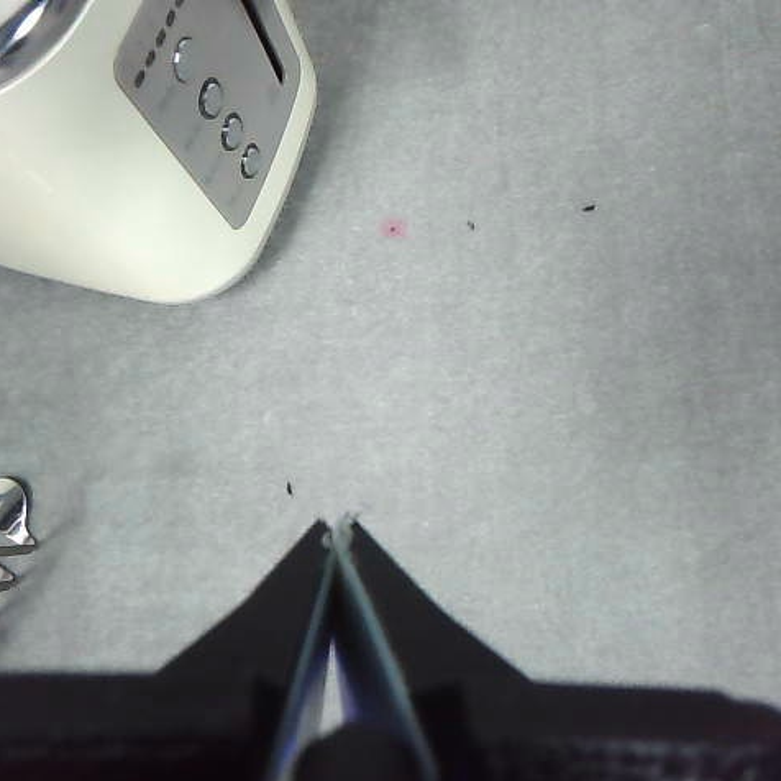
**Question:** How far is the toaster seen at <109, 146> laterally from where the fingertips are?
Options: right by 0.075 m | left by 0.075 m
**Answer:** left by 0.075 m

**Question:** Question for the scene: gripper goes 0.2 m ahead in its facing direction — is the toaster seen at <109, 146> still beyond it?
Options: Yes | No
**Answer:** No

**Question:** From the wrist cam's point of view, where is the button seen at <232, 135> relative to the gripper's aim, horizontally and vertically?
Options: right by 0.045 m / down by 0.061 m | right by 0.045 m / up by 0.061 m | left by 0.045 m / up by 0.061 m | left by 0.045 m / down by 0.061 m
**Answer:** left by 0.045 m / up by 0.061 m

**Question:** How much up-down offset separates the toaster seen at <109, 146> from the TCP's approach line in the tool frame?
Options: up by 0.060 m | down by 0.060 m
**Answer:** up by 0.060 m

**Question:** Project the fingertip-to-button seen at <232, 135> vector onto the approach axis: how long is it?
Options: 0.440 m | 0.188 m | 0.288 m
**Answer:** 0.188 m

